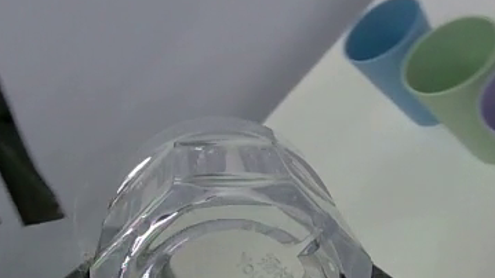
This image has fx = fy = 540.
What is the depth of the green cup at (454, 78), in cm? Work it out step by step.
Real size ≈ 10.7 cm
Edge pixels: (452, 21), (458, 140)
Size in the image = √((458 − 452)² + (140 − 21)²) = 119 px
Depth = focal length × real size / size in the image = 540 × 10.7 / 119 = 48.6 cm
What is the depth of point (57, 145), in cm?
78.3
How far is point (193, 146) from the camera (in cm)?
15.0
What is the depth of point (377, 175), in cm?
61.7
